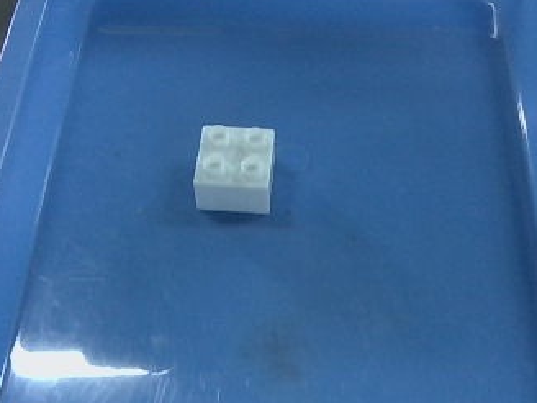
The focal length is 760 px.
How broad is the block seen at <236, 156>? 3.3 cm.
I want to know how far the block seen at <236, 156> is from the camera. 32.9 cm.
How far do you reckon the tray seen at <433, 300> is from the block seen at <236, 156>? 10.3 cm.
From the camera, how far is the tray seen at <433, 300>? 31.3 cm.
